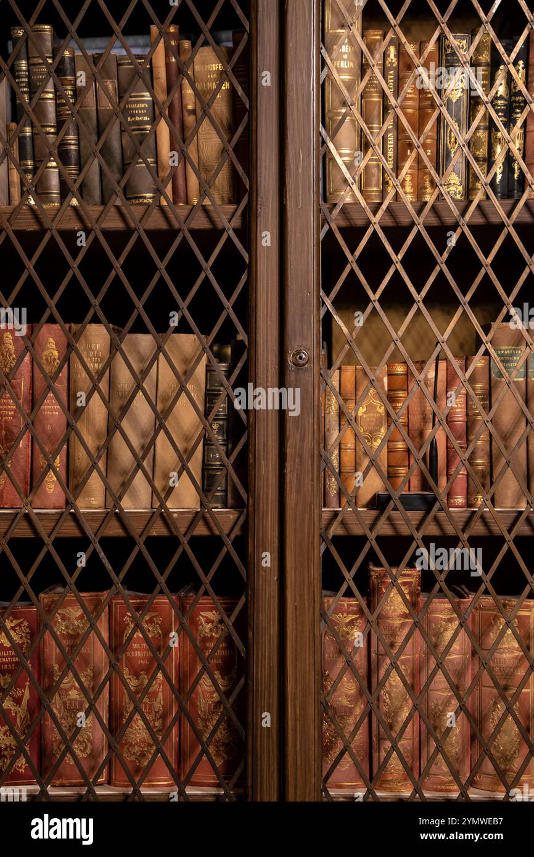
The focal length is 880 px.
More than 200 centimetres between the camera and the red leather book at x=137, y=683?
No.

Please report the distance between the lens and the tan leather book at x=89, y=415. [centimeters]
About 115.5 centimetres.

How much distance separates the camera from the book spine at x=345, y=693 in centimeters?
Its depth is about 112.9 centimetres.

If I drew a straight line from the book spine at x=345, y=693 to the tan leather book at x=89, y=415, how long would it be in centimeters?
~49.2 centimetres

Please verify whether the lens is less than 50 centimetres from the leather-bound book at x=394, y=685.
No.

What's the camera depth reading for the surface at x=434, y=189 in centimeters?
I'd estimate 115.1 centimetres.

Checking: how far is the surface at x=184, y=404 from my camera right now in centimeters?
Depth: 115.1 centimetres.

